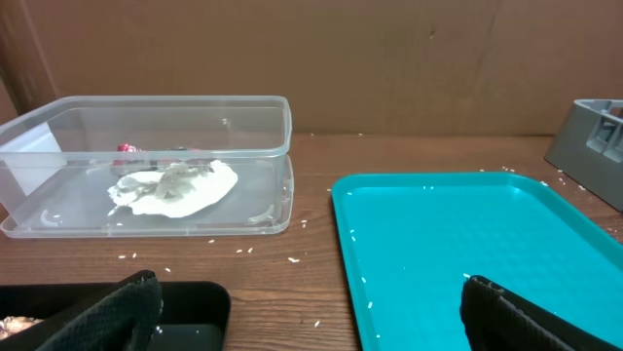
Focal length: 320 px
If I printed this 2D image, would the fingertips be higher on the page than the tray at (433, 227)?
No
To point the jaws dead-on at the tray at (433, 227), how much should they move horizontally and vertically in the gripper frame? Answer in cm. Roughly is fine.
Right by 14 centimeters and down by 15 centimeters
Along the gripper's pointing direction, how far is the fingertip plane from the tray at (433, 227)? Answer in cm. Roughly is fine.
24 centimeters
